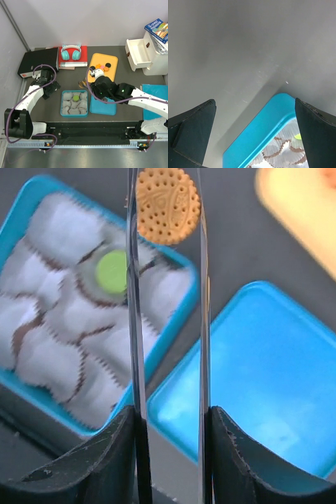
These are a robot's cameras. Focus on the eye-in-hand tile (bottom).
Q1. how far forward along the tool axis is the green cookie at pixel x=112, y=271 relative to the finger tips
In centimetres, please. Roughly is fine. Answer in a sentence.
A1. Measured along the approach axis, the fingertips are short of the green cookie at pixel x=112, y=271 by 20 centimetres.

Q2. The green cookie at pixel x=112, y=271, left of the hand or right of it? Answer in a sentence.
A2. Relative to the gripper, the green cookie at pixel x=112, y=271 is on the left.

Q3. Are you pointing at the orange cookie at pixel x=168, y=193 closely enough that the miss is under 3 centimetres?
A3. no

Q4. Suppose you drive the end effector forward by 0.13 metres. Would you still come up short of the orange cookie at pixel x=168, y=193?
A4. no

